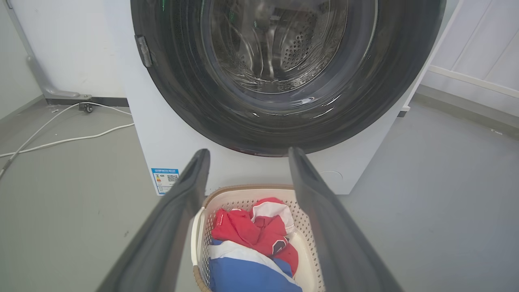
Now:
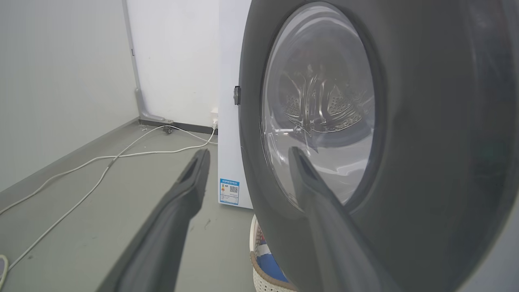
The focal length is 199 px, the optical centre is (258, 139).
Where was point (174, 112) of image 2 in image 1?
[91, 84]
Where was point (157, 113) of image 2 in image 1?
[67, 87]
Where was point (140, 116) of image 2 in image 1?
[44, 94]
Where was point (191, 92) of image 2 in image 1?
[106, 55]
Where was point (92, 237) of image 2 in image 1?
out of view
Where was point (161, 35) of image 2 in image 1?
out of view
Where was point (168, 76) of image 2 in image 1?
[69, 34]
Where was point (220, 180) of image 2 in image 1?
[152, 170]
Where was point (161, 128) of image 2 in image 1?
[76, 106]
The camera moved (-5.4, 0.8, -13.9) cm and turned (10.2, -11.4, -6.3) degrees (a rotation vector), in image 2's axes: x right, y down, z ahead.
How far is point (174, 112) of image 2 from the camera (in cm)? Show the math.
Match in image 1: (91, 84)
Lens distortion: too large to triangulate
Depth by eye ≈ 124.5 cm
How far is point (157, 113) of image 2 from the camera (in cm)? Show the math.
Match in image 1: (67, 87)
Lens distortion: too large to triangulate
Depth by eye ≈ 126.3 cm
